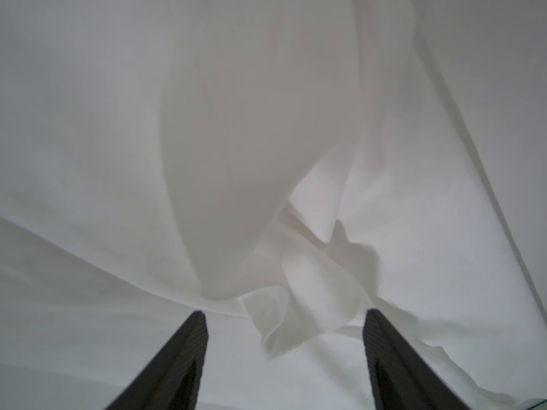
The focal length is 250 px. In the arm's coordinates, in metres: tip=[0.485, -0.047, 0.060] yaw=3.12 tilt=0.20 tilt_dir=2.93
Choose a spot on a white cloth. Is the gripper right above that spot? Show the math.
White cloth: at (157, 104)
Where the gripper would land: (269, 236)
Gap right in the picture ≈ -0.040 m
Gap up in the picture ≈ 0.068 m
Picture right, in the arm's axes = (cos(yaw), sin(yaw)) = (cos(3.12), sin(3.12)) = (-1.000, 0.022)
Picture up, in the arm's axes = (-sin(yaw), cos(yaw)) = (-0.022, -1.000)
Move = gap right · picture right + gap up · picture up = -0.040 · (-1.000, 0.022) + 0.068 · (-0.022, -1.000) = (0.039, -0.069) m
Goal = tip + move = (0.485, -0.047) + (0.039, -0.069) = (0.524, -0.116) m
Length of the move = √(0.039² + (-0.069)²) = 0.079 m
Lined up (within 0.02 m)? 0.079 ≥ 0.02, so no
